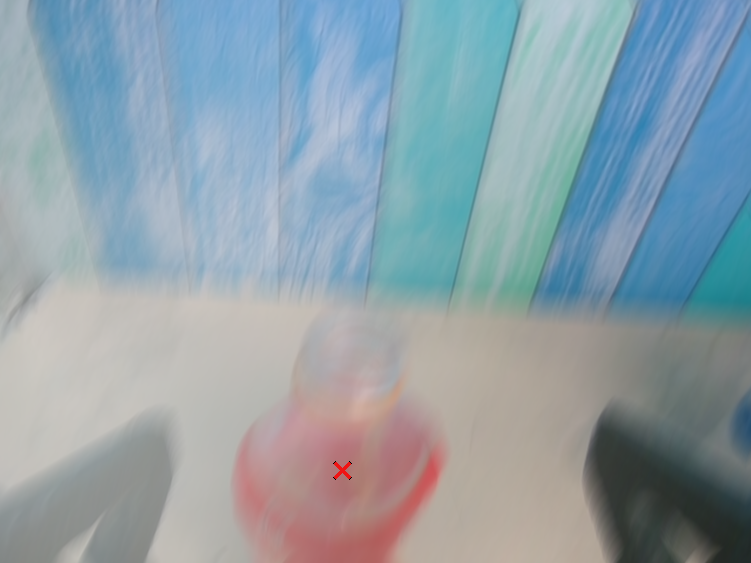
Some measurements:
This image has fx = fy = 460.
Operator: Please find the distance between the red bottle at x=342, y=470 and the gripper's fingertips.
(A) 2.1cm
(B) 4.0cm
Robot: B
